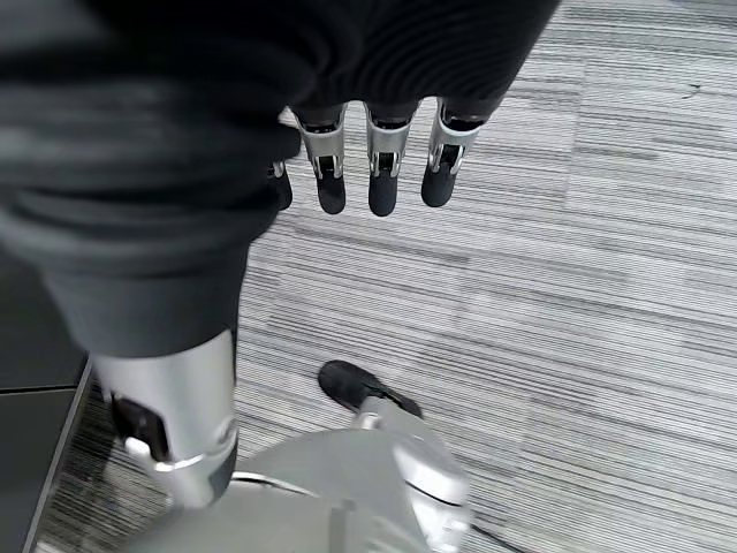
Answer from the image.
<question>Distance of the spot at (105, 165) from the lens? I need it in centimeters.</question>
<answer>Its depth is about 5.4 cm.</answer>
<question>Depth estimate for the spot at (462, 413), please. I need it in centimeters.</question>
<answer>The depth is 55.5 cm.</answer>
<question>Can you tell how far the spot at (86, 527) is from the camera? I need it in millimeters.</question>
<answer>About 650 mm.</answer>
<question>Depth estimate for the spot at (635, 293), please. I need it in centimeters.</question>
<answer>54.4 cm from the camera.</answer>
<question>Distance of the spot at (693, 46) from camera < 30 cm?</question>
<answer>no</answer>
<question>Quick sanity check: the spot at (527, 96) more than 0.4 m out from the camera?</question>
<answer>yes</answer>
